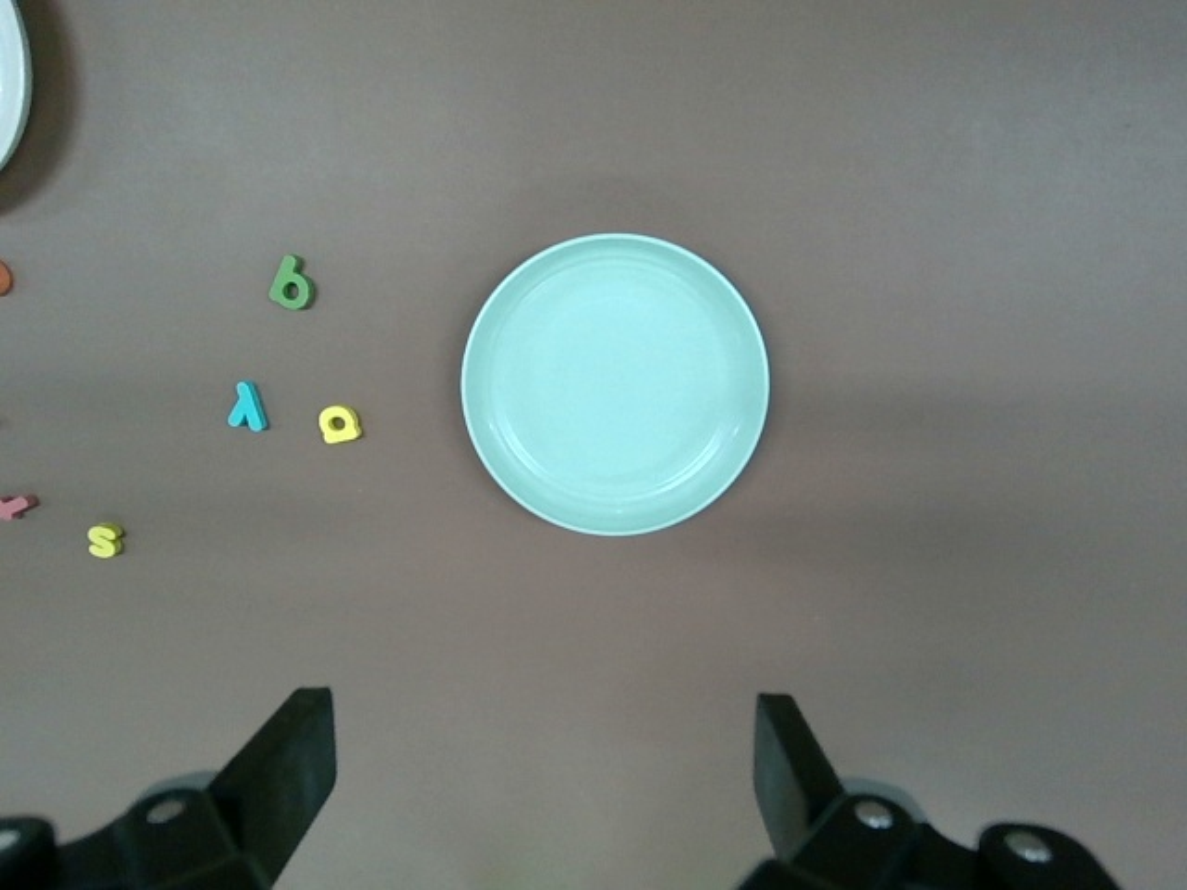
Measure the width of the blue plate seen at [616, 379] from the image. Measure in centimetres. 20
